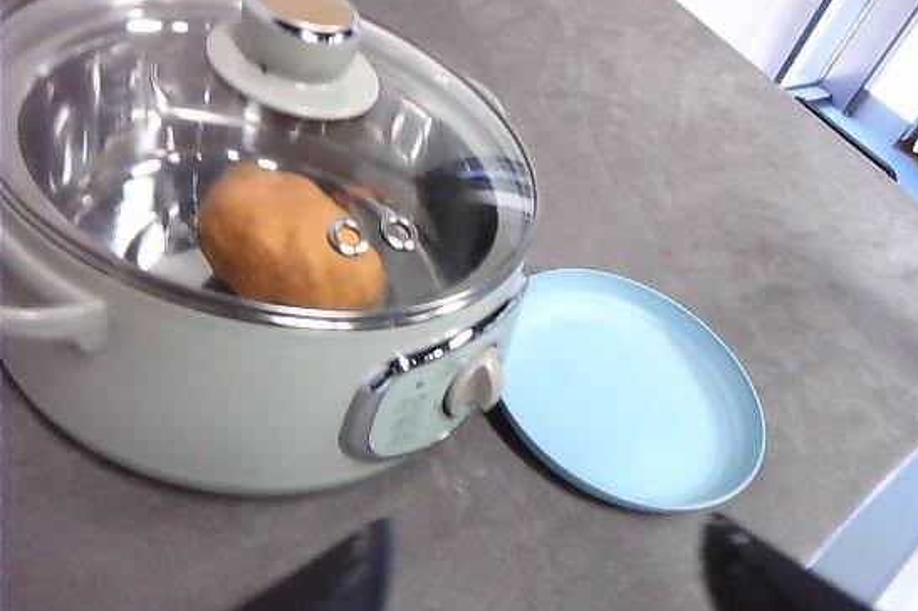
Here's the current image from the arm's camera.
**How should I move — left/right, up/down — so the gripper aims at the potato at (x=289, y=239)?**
Left 0.122 m; up 0.011 m.

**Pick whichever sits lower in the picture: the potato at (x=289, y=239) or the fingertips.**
The fingertips.

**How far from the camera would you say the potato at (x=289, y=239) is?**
0.357 m.

